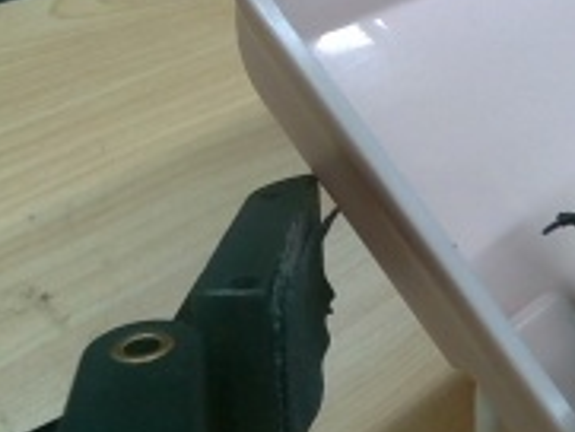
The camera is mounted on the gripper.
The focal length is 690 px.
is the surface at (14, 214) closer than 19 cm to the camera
Nope
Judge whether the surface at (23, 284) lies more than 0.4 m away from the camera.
Nope
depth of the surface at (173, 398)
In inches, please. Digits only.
2.7
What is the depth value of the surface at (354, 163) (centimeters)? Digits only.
9.5
